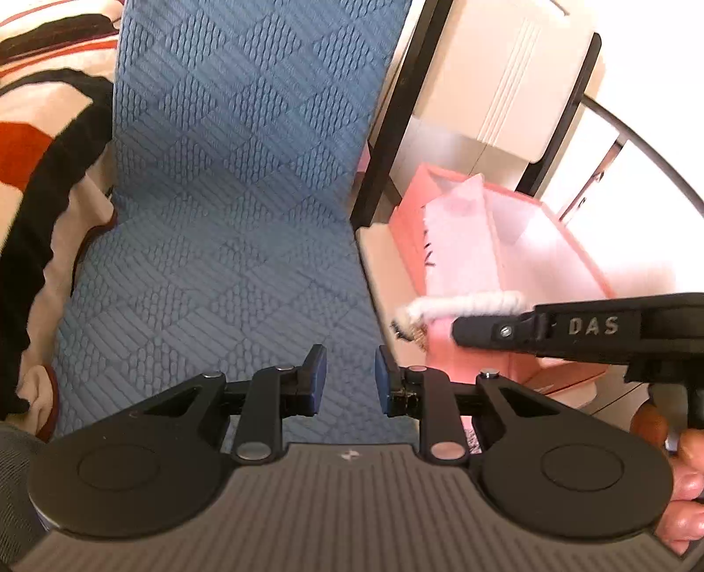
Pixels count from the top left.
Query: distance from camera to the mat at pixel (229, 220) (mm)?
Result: 441 mm
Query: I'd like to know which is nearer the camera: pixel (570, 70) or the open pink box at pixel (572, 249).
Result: pixel (570, 70)
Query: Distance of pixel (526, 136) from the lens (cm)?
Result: 48.7 cm
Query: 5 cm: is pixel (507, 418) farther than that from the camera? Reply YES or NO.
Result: YES
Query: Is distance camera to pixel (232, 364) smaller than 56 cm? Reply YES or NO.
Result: YES
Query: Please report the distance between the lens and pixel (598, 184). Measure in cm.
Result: 50.2 cm
